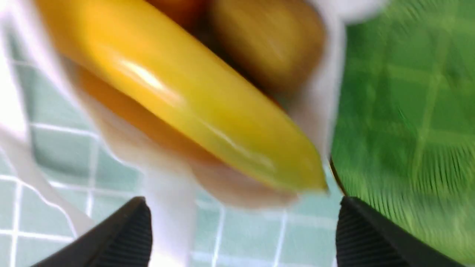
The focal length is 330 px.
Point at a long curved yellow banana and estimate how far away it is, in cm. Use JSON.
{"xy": [116, 35], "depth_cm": 12.6}
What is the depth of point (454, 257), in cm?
28.0
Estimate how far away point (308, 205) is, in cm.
25.7
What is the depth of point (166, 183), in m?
0.241
